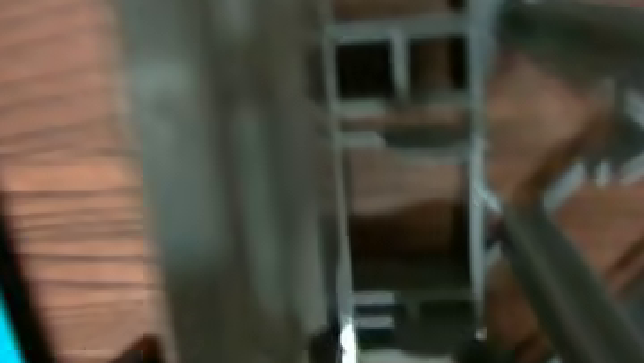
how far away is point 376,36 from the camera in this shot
About 14.5cm
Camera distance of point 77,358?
About 19.7cm
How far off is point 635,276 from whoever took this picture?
About 16.4cm
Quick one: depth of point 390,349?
About 16.9cm
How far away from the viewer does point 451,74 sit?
About 14.8cm
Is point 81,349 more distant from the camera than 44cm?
No
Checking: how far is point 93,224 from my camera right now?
About 17.9cm
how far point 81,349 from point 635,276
About 17.4cm
